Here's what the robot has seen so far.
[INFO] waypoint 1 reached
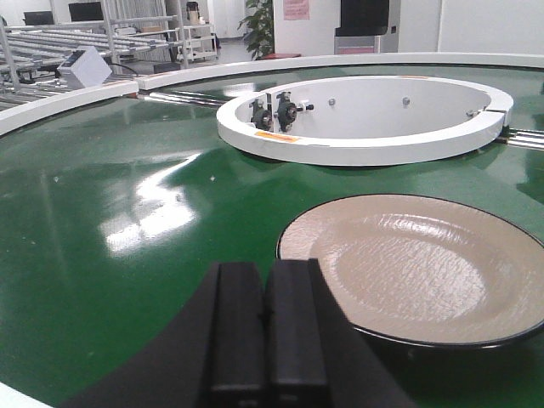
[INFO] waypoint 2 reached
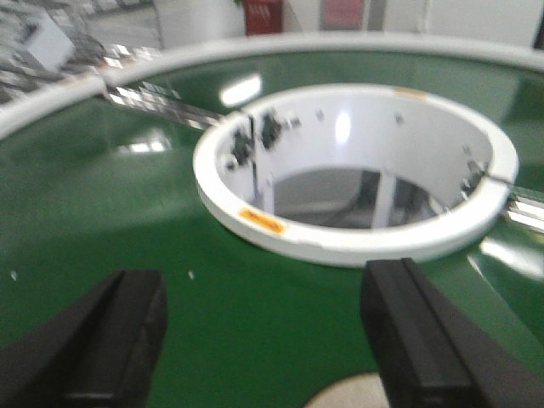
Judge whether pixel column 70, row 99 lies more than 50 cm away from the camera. yes
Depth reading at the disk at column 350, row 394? 40.2 cm
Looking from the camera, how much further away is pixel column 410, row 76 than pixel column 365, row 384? 82.9 cm
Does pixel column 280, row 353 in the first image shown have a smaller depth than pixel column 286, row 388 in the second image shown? yes
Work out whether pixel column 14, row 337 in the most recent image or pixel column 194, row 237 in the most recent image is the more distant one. pixel column 194, row 237 in the most recent image
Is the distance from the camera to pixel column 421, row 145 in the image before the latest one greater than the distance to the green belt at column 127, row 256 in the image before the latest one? yes
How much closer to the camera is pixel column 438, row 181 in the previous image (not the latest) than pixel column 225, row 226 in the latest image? 10.0 cm
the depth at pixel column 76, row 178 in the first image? 67.1 cm
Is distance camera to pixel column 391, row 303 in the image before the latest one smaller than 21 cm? no
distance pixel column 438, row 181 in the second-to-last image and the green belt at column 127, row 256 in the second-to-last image 41.2 cm
